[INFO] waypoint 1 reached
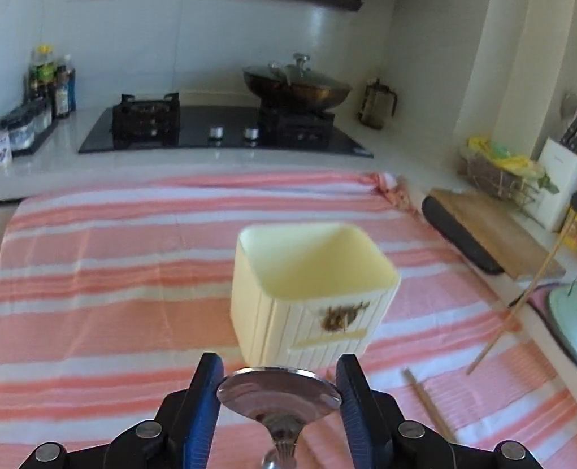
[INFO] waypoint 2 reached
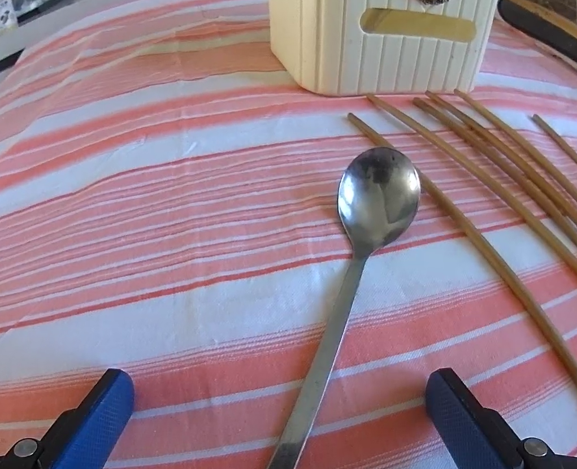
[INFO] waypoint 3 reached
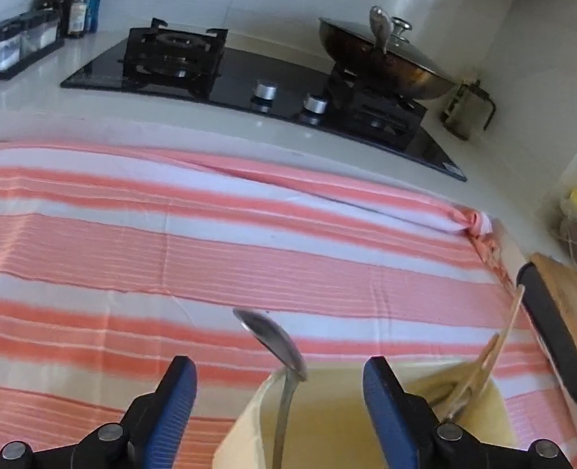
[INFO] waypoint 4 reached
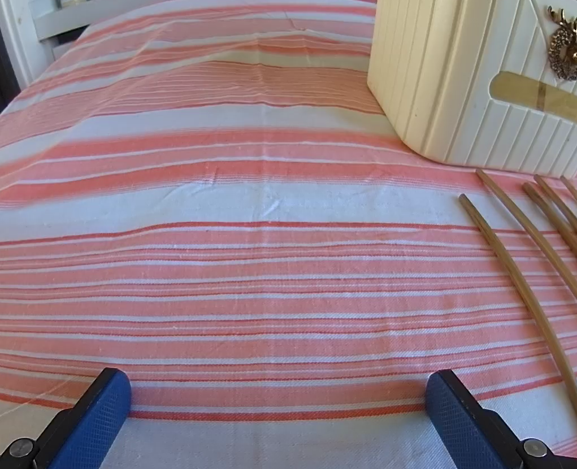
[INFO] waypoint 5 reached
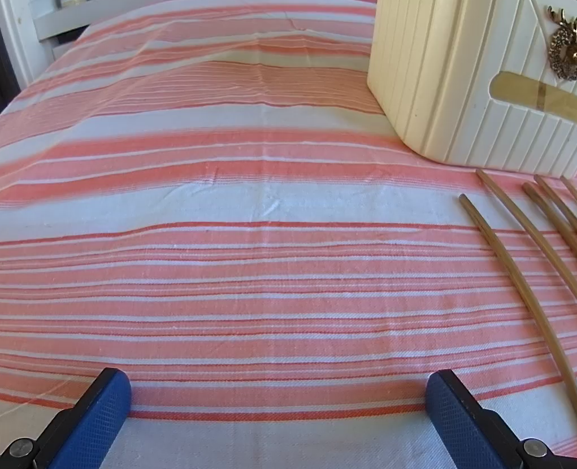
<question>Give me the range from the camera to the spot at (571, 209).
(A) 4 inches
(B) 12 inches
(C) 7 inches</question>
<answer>(C) 7 inches</answer>
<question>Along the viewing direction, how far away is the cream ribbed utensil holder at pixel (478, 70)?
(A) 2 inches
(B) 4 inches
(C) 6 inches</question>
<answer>(C) 6 inches</answer>
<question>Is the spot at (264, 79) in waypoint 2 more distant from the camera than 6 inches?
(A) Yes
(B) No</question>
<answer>(A) Yes</answer>
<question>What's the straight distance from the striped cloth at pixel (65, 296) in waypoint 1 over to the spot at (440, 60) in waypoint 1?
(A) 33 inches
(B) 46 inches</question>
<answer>(B) 46 inches</answer>
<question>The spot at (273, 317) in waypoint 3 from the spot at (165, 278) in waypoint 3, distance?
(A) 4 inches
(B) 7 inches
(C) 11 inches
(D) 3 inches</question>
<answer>(A) 4 inches</answer>
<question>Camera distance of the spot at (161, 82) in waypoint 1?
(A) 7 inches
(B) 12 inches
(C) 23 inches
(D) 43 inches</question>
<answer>(D) 43 inches</answer>
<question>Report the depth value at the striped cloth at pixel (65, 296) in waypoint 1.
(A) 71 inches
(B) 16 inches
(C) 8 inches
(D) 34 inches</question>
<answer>(B) 16 inches</answer>
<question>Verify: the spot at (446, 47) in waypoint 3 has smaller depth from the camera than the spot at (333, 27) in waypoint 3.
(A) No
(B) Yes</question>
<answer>(A) No</answer>
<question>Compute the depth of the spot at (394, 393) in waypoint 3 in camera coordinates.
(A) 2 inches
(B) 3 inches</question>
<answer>(B) 3 inches</answer>
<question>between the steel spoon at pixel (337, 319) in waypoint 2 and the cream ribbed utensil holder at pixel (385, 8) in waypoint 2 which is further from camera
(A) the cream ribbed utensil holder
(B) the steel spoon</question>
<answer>(A) the cream ribbed utensil holder</answer>
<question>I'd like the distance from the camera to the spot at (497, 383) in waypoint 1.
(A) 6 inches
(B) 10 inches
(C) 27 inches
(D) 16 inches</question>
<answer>(D) 16 inches</answer>
